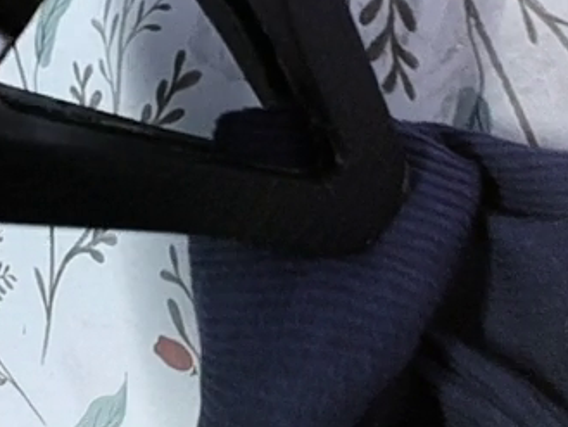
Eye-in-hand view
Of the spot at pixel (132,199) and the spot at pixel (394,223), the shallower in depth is the spot at pixel (132,199).
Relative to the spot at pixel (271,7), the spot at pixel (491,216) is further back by 3.3 centimetres.
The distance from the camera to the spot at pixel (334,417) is 8.8 centimetres.
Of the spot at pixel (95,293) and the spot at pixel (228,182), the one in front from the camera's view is the spot at pixel (228,182).
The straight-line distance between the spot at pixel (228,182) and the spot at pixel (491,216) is 5.3 centimetres.
